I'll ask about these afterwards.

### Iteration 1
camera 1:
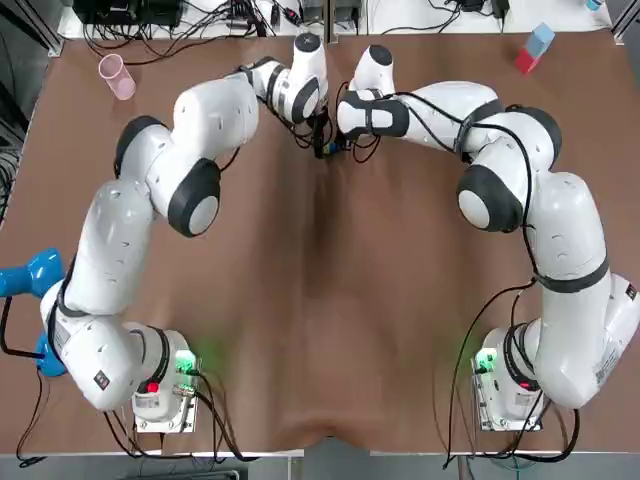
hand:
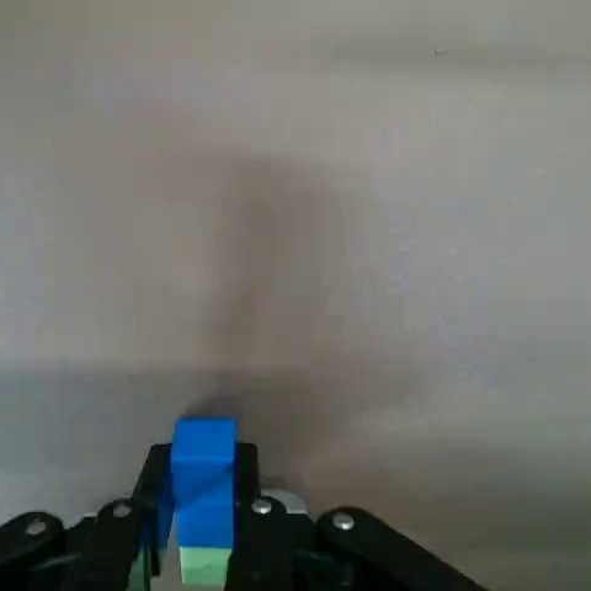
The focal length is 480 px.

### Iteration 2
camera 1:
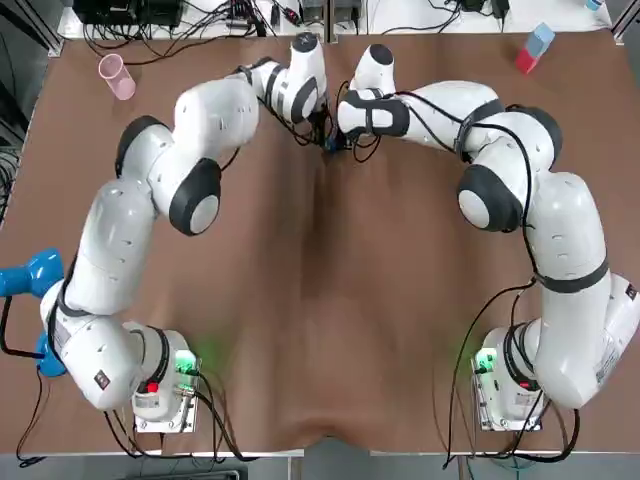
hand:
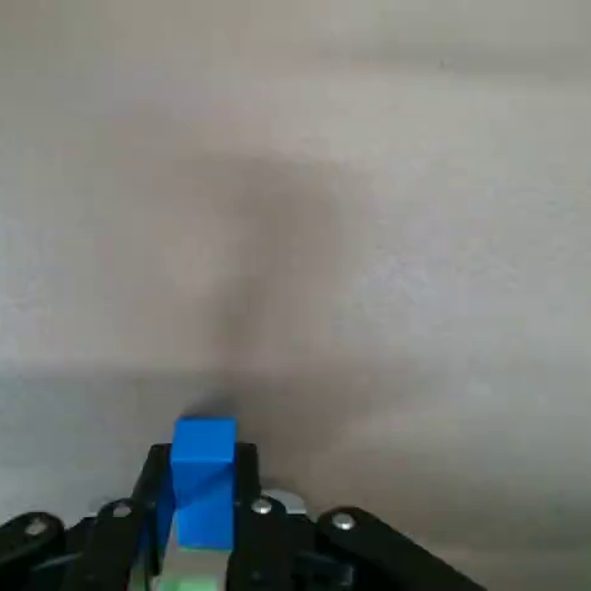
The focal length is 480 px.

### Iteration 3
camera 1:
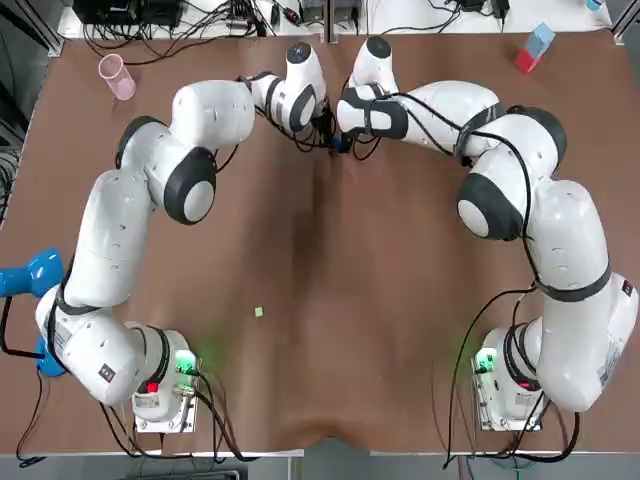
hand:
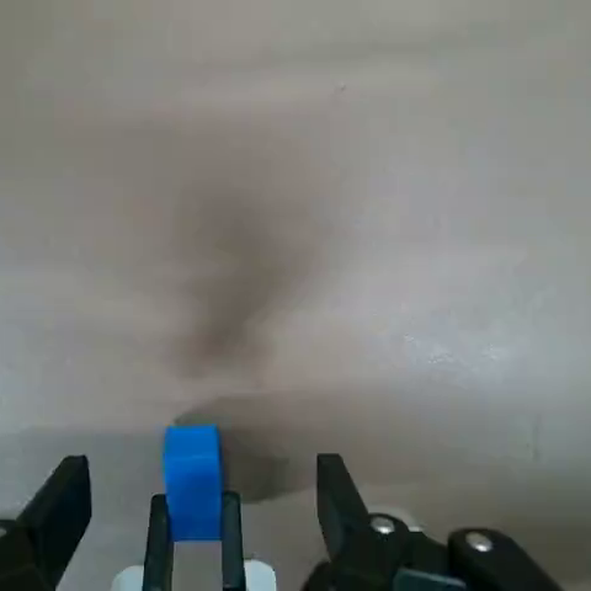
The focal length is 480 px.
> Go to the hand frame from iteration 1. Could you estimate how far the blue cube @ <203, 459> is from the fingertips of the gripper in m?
0.020 metres
